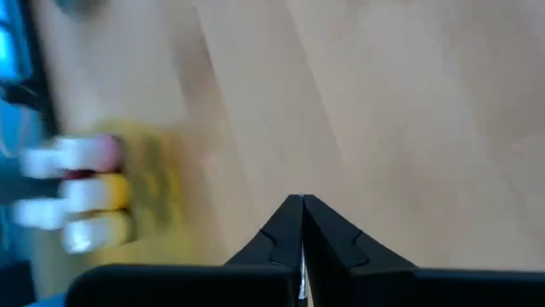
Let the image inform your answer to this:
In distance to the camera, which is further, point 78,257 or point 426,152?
point 78,257

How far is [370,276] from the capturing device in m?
0.048

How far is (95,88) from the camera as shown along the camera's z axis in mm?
368

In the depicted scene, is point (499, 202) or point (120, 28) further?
point (120, 28)

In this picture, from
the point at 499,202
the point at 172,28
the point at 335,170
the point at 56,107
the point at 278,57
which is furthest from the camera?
the point at 56,107

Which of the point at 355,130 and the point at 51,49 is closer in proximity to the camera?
the point at 355,130

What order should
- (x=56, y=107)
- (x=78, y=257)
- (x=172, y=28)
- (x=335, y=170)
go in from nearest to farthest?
1. (x=335, y=170)
2. (x=172, y=28)
3. (x=78, y=257)
4. (x=56, y=107)

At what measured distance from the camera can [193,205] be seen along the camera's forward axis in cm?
29.6

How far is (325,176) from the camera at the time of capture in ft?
0.759

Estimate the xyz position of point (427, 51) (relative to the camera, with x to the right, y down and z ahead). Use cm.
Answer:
(10.5, -6.9, 19.6)

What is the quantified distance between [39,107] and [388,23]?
0.461 metres

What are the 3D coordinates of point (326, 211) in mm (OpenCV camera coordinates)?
(17, 18, 90)

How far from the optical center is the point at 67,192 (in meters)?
0.225

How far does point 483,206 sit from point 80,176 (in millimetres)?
304

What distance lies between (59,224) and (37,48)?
0.316 m

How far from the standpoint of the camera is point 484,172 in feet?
0.599

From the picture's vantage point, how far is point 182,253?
28.8 cm

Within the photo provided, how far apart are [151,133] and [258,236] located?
0.248 m

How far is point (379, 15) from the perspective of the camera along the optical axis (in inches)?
8.26

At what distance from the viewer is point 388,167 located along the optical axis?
0.209m

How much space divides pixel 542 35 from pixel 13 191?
1.436ft

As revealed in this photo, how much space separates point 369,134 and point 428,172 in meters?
0.048

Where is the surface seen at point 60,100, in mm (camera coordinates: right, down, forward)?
(-297, -74, 405)
